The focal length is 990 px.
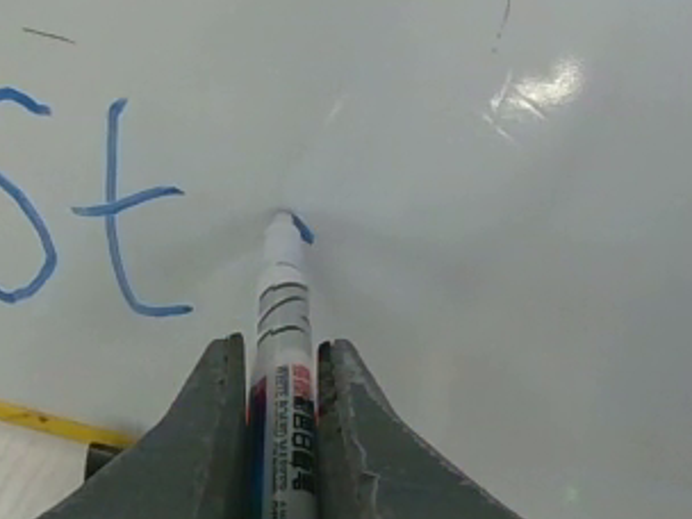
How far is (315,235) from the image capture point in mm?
216

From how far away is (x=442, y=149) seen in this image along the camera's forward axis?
7.97 inches

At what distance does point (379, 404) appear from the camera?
11.5 centimetres

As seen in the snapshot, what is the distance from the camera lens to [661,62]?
188mm

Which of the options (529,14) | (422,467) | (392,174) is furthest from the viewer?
(392,174)

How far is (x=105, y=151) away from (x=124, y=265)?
2.9cm

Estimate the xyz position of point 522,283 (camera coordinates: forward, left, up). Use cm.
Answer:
(21.7, -3.8, -0.5)

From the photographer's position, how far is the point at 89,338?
238 millimetres

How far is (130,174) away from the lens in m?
0.213

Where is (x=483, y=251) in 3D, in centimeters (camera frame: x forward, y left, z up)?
(21.4, -2.9, 0.2)

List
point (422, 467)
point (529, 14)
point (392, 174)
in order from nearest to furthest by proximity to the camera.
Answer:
point (422, 467) < point (529, 14) < point (392, 174)

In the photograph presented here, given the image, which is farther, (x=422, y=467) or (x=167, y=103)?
(x=167, y=103)

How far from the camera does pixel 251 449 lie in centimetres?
11.9

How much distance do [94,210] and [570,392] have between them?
0.117 metres

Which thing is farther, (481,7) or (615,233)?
(615,233)

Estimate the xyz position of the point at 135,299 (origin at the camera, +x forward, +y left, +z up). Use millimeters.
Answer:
(230, 50, -9)

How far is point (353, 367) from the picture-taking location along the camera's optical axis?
0.425 feet

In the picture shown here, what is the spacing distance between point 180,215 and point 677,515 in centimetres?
14.4

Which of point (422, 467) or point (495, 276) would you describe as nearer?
point (422, 467)

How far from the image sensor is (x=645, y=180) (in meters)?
0.201

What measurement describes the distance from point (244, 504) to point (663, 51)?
0.406 feet
